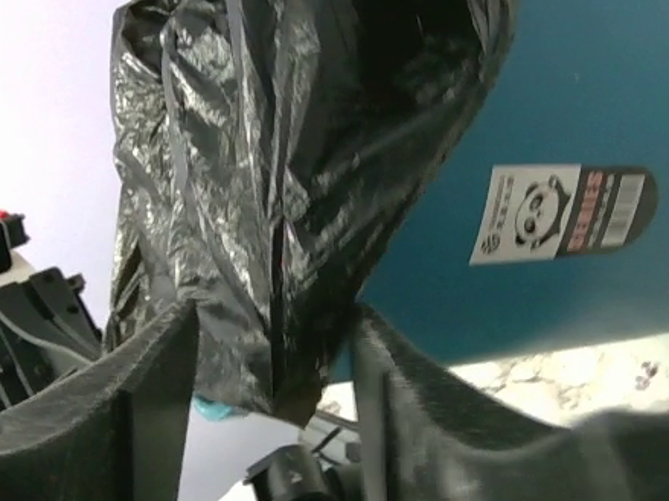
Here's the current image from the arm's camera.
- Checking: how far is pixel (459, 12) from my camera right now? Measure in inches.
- 5.3 in.
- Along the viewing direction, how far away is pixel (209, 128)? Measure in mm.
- 156 mm.
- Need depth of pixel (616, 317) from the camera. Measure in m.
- 0.237 m.
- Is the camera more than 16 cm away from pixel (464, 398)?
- No.
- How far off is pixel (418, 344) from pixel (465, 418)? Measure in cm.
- 11.6 cm.
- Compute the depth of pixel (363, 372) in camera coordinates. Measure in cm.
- 9.7 cm.
